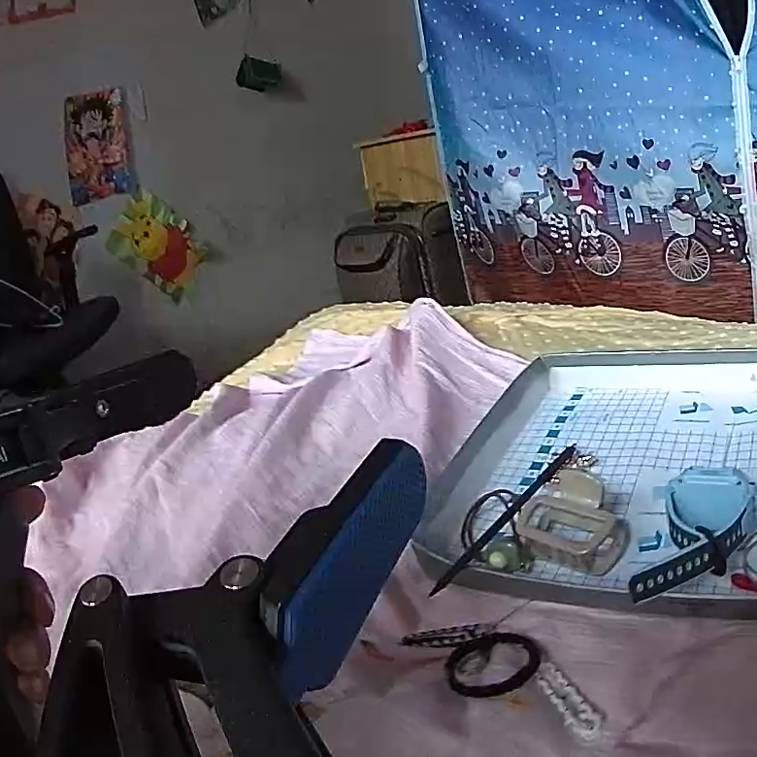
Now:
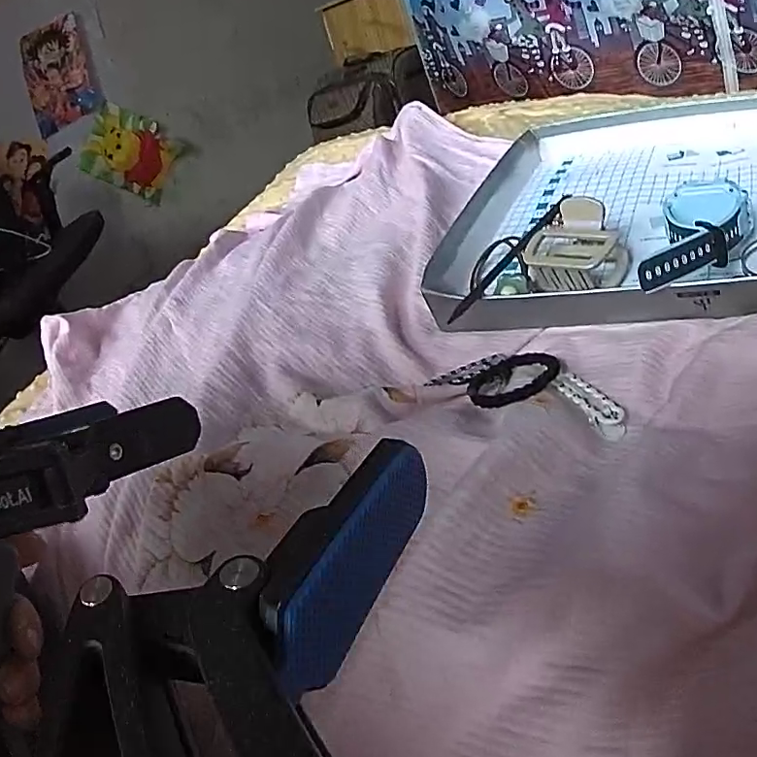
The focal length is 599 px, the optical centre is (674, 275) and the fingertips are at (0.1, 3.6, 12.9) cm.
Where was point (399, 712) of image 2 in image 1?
out of view
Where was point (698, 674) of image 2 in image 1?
out of view
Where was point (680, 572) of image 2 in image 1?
out of view
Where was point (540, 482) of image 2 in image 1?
out of view
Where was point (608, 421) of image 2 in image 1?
[583, 729]
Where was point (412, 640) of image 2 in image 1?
out of view
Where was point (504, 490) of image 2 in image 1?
out of view
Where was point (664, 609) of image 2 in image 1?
out of view
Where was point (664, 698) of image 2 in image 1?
out of view
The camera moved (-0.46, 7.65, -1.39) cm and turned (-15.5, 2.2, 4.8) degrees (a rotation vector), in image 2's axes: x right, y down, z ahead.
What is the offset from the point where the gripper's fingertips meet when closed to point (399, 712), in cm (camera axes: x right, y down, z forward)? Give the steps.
Same point in image 1: out of view, so can't triangulate
Estimated depth ~ 14.4 cm
Right of the camera ~ -9.2 cm
Down from the camera ~ 14.6 cm
Offset = (right, down, depth) - fingertips = (-9.2, 14.6, 14.4) - (0.1, 3.6, 12.9) = (-9.3, 11.0, 1.5) cm
Is that point where the fingertips would close? no
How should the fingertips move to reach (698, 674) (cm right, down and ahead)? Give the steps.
Same point in image 1: out of view, so can't triangulate
Estimated depth ~ 15.7 cm
Right of the camera ~ 0.7 cm
Down from the camera ~ 12.5 cm
Offset = (right, down, depth) - fingertips = (0.7, 12.5, 15.7) - (0.1, 3.6, 12.9) = (0.6, 8.9, 2.8) cm
Is that point where the fingertips would close? no
